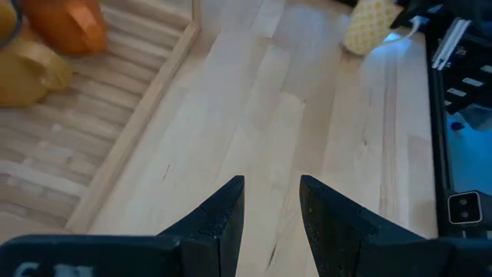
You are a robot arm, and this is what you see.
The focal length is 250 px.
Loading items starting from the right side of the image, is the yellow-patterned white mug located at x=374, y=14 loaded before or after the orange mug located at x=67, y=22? Before
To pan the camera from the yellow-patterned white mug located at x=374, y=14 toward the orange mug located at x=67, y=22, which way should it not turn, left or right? Right
